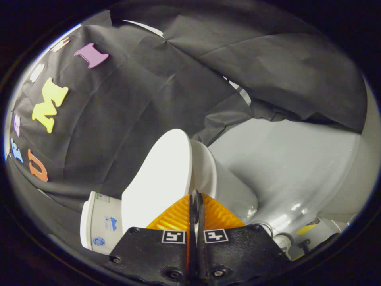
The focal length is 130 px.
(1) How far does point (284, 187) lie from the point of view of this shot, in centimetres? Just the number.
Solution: 40
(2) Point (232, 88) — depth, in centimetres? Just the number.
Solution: 78
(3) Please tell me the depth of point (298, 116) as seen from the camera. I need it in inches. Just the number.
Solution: 18
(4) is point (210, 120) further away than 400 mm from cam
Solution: Yes
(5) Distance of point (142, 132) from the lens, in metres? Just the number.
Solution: 0.92
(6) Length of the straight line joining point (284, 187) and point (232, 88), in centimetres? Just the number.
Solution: 76
